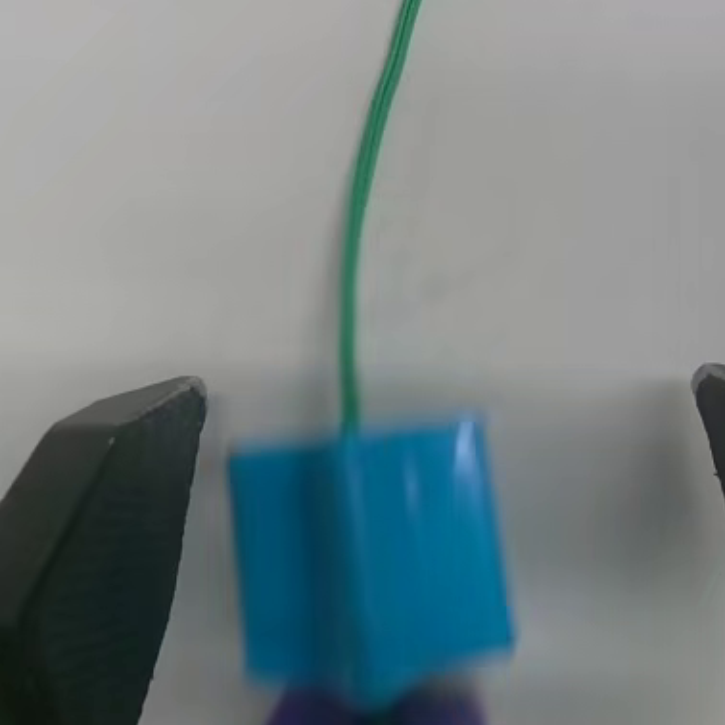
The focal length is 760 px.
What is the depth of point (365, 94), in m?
0.113
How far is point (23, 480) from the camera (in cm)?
6.8
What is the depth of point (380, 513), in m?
0.087
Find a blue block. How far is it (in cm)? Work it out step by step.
Location: (373, 589)
Opposite edges: (348, 433), (388, 702)
Size in the image = sqrt((388 - 348)^2 + (702 - 433)^2) = 272 px
True size ≈ 3.0 cm
Distance = focal length * true size / size in the image = 760 * 3.0 / 272 = 8.4 cm
